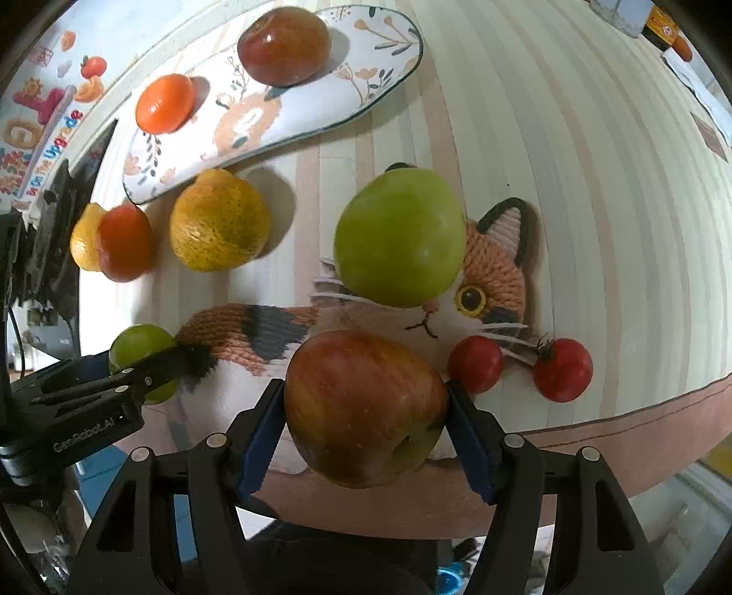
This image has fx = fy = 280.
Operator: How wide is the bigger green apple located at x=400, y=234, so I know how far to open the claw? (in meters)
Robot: About 0.052 meters across.
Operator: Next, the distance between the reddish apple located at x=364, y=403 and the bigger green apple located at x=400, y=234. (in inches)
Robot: They're about 2.3 inches apart.
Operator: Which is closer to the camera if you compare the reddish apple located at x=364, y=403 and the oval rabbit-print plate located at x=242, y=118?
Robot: The reddish apple, by the look of it.
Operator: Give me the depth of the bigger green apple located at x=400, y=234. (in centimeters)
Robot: It's roughly 9.7 centimeters from the lens.
